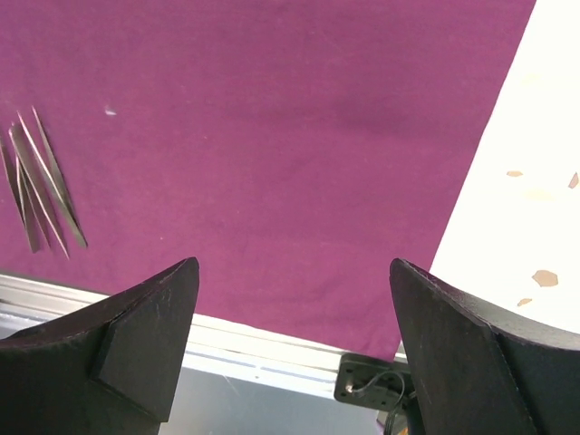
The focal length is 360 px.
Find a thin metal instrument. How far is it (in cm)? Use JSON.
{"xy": [16, 131], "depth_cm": 27.9}
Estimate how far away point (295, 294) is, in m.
0.315
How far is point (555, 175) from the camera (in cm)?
22.4
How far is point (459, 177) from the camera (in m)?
0.235
